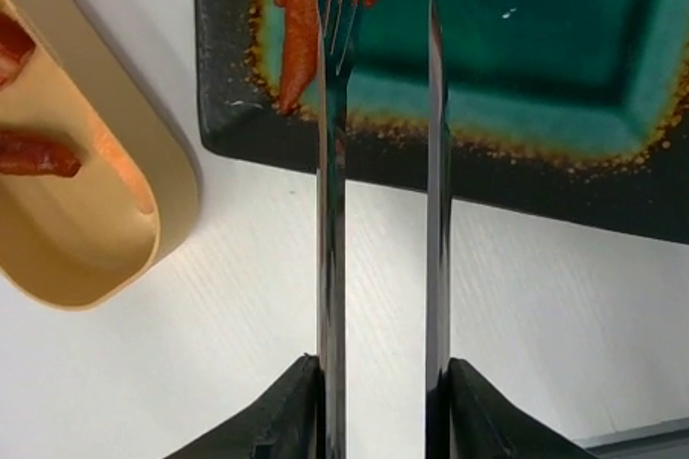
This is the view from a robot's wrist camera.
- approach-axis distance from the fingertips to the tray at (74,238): 0.139 m.
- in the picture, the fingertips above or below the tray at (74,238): Below.
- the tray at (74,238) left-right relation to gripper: Left.
